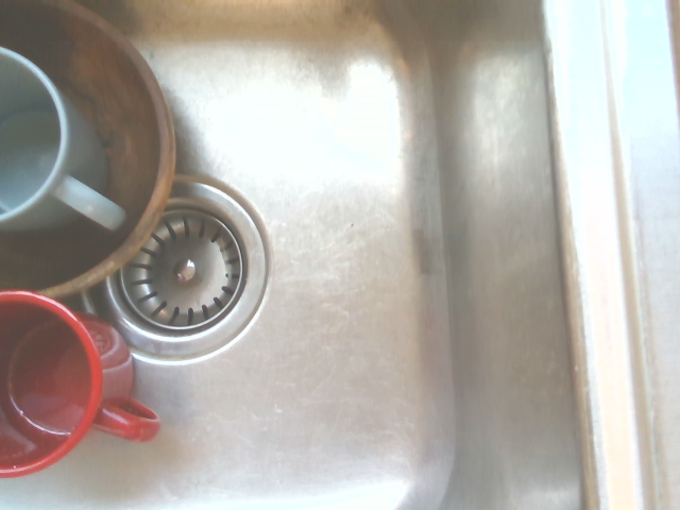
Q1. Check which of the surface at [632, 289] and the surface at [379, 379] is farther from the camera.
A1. the surface at [379, 379]

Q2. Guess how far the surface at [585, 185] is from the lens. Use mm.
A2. 211 millimeters

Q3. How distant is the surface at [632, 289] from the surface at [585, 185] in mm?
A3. 36 millimeters

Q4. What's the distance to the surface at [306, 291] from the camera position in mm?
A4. 405 millimeters

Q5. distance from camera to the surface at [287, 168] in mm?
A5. 411 millimeters

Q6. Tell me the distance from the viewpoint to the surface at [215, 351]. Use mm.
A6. 403 millimeters

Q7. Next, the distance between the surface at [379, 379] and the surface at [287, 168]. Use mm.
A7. 146 millimeters

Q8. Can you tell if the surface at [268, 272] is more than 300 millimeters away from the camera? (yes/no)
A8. yes

